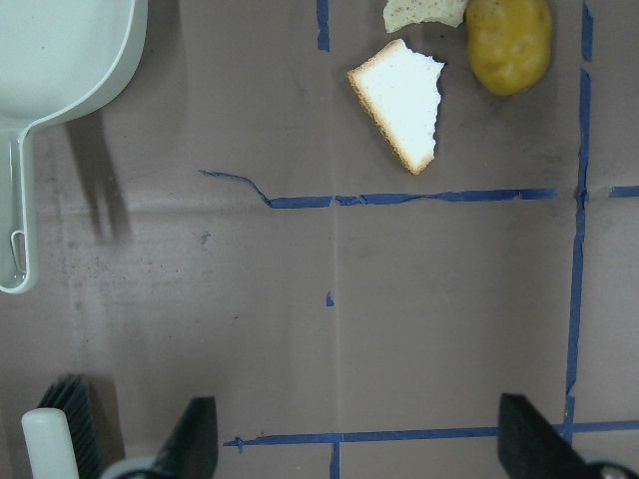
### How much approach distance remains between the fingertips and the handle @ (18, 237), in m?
0.216 m.

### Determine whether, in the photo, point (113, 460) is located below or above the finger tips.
Below.

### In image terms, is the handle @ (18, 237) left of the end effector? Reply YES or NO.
YES.

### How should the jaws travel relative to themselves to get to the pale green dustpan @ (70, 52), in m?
Left: 0.236 m, up: 0.195 m, forward: 0.272 m.

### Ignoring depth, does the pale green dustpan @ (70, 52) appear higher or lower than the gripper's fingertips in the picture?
Higher.

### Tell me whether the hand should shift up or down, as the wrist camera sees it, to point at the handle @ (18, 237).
Up.

